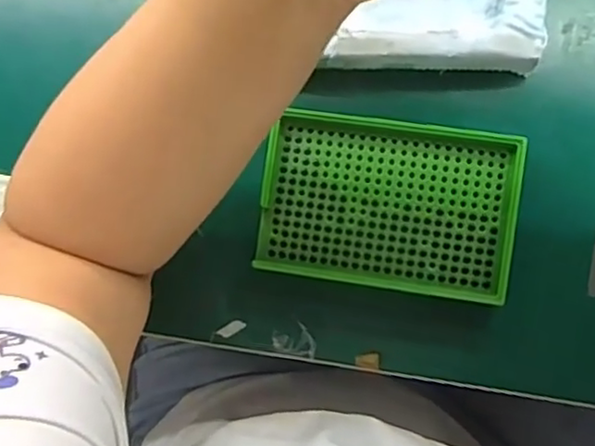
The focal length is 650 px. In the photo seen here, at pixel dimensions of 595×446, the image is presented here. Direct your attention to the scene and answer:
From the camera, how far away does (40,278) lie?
28.9 cm

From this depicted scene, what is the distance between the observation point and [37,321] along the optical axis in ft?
0.867

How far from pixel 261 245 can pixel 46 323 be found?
0.445 feet

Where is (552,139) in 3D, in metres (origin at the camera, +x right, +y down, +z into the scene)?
(0.145, -0.048, 0.367)

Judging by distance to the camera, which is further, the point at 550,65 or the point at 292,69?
the point at 550,65

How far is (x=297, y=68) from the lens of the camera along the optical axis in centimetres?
25.3

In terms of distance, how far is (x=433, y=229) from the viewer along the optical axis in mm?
359

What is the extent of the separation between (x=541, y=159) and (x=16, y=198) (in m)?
0.281

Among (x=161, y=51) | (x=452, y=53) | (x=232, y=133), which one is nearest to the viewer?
(x=161, y=51)

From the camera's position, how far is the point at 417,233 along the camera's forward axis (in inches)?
14.20

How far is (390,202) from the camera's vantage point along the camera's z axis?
363 millimetres

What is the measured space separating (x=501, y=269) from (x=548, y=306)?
0.139ft

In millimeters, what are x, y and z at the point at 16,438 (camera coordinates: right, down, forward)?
(-97, 74, 224)

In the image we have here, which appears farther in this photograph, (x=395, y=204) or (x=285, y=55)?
(x=395, y=204)

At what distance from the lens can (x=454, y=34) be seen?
346mm

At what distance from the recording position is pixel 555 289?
362 mm

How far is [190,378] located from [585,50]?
0.387 metres

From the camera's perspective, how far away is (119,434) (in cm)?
27.4

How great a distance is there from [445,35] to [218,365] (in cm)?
32.1

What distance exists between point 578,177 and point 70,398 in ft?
0.936

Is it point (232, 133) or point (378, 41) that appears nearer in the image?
point (232, 133)

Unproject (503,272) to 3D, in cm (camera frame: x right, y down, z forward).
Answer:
(10.9, 2.6, 34.3)

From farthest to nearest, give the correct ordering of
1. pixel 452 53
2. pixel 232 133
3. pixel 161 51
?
1. pixel 452 53
2. pixel 232 133
3. pixel 161 51
